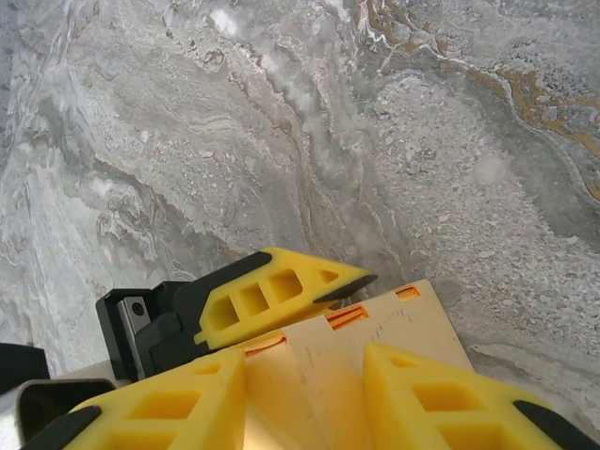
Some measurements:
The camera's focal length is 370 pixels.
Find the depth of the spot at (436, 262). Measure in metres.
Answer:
around 0.163 metres
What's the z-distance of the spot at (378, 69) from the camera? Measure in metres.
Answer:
around 0.181 metres
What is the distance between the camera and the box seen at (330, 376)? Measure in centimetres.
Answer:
around 9.3 centimetres
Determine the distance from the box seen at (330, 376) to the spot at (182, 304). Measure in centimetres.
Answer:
around 6.6 centimetres
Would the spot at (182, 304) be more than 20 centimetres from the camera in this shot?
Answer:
no
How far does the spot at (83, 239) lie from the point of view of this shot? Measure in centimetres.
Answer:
around 36.6 centimetres
